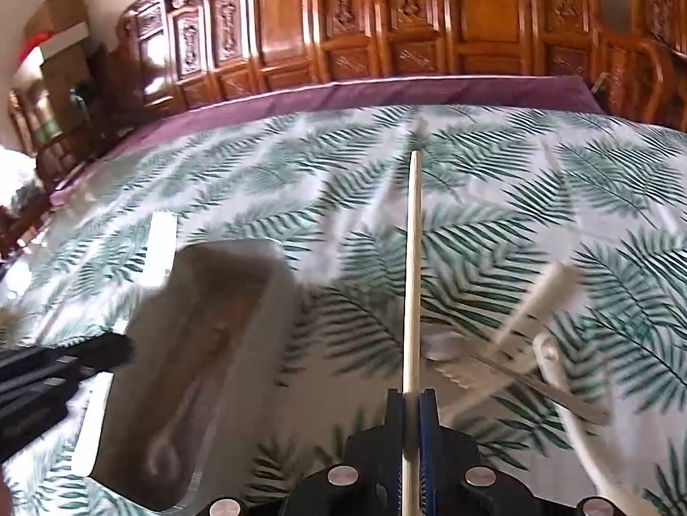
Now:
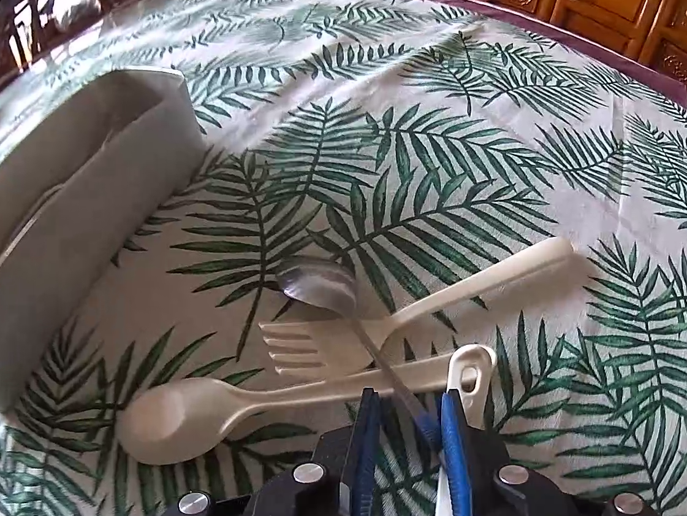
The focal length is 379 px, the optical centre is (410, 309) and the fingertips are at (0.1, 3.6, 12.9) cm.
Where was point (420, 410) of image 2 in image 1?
[532, 381]
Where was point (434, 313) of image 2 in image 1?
[510, 332]
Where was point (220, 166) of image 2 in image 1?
[321, 297]
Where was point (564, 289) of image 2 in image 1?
[569, 289]
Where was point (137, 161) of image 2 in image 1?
[276, 311]
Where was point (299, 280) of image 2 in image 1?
[430, 345]
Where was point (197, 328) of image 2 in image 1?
[379, 398]
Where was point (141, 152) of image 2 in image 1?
[277, 304]
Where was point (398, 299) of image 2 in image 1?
[488, 333]
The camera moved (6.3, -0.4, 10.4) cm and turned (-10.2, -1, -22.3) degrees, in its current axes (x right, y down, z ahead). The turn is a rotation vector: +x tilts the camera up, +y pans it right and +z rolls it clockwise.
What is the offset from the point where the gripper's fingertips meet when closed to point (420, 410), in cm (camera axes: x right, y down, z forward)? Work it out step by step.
Same point in image 1: (532, 381)
Lens distortion: too large to triangulate
Depth ≈ 13.0 cm
Right of the camera = (x − centre x) × depth ÷ focal length = (420 − 410) × 13.0 ÷ 379 = 0.3 cm
Down from the camera = (y − centre y) × depth ÷ focal length = (410 − 309) × 13.0 ÷ 379 = 3.5 cm
Offset = (right, down, depth) − fingertips = (0.3, 3.5, 13.0) − (0.1, 3.6, 12.9) = (0.2, -0.1, 0.1) cm
Would the fingertips close on that exact spot? yes
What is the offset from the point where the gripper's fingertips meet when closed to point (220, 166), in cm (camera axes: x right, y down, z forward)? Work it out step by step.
Same point in image 1: (321, 297)
Lens distortion: too large to triangulate
Depth ≈ 18.6 cm
Right of the camera ≈ -10.8 cm
Down from the camera ≈ -8.2 cm
Offset = (right, down, depth) − fingertips = (-10.8, -8.2, 18.6) − (0.1, 3.6, 12.9) = (-10.9, -11.8, 5.7) cm
Would the fingertips close on that exact spot? no
